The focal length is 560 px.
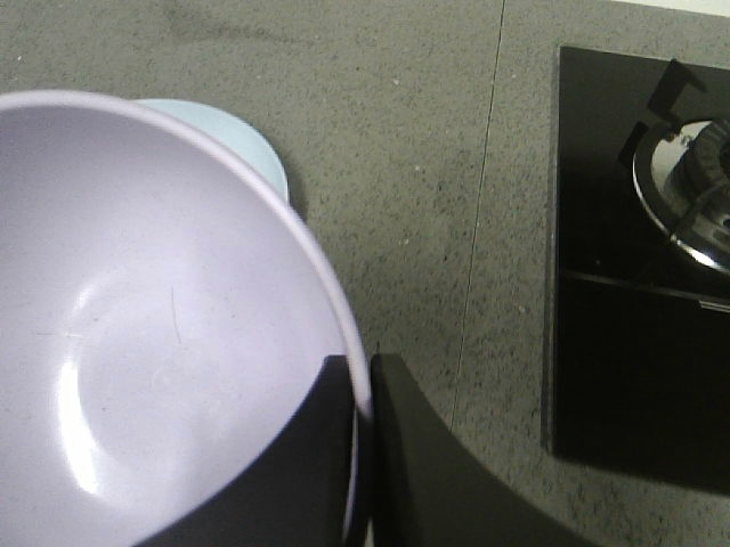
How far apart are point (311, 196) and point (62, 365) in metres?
0.300

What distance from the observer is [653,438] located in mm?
336

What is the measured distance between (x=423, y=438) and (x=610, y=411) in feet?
0.996

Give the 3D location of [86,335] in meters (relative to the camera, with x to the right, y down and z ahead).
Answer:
(-0.077, 0.023, 0.159)

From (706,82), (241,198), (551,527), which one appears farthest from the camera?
(706,82)

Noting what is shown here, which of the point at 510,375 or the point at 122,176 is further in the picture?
the point at 510,375

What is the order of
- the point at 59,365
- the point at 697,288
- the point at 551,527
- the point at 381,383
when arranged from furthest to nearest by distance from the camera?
1. the point at 697,288
2. the point at 59,365
3. the point at 381,383
4. the point at 551,527

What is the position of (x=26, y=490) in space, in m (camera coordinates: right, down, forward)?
(-0.087, 0.061, 0.148)

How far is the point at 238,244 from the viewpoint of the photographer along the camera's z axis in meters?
0.144

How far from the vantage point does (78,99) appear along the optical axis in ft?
0.392

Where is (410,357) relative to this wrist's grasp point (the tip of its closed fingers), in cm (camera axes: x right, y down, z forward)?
(3.0, 3.6, 24.3)

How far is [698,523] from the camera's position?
0.312 m

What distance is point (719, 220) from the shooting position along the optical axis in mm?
412

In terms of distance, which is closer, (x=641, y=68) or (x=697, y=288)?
(x=697, y=288)

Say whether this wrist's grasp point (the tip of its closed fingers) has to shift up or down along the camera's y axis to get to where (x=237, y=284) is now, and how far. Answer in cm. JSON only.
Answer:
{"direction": "up", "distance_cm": 2.2}

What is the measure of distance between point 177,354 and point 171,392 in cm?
1.0

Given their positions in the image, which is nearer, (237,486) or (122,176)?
(237,486)

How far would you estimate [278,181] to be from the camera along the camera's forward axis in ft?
1.382

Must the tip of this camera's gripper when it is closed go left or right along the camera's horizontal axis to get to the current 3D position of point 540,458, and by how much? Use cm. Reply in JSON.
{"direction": "right", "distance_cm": 10.2}

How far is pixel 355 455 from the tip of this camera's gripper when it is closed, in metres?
0.018

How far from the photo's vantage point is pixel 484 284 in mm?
398

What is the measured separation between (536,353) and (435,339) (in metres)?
0.066

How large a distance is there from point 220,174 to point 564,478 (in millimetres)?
282

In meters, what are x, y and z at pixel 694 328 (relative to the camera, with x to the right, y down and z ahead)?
(0.220, 0.049, 0.380)

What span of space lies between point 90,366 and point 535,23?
0.568 metres

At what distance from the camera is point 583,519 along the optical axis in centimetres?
31.2

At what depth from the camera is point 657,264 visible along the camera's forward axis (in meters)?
0.408
